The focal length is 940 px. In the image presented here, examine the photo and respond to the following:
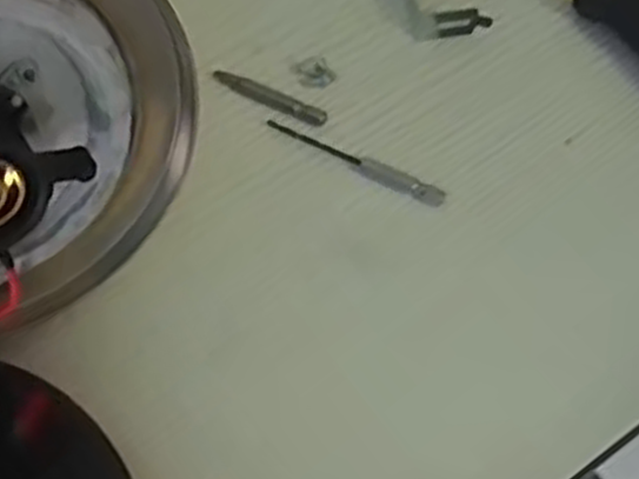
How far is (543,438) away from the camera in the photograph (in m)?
0.308

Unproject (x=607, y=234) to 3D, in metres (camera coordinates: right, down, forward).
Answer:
(0.102, -0.002, 0.343)

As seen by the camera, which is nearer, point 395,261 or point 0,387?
point 0,387

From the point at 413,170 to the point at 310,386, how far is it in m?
0.091

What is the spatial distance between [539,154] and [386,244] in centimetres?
7.0

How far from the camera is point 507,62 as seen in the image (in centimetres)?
37.5

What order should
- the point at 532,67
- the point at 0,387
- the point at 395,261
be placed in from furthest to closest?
the point at 532,67 > the point at 395,261 > the point at 0,387

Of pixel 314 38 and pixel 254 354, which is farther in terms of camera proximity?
pixel 314 38

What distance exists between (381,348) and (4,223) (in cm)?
13.5

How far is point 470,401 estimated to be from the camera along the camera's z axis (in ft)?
1.030

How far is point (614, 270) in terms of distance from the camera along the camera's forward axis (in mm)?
336

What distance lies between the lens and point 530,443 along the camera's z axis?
1.011 feet

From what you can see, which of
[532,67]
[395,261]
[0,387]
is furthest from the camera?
[532,67]

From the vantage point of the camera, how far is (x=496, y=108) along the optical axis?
36.6 centimetres

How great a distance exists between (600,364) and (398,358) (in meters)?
0.066

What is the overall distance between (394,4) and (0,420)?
8.67 inches

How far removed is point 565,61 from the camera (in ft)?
1.230

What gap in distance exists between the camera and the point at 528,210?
0.345 m

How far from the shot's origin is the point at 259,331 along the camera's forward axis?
0.323 metres

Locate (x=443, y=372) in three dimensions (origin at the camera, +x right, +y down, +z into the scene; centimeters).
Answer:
(4.1, 4.5, 31.9)

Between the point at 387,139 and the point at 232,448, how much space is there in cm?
12.9

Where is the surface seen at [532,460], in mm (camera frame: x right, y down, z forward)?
(68, 71, 307)
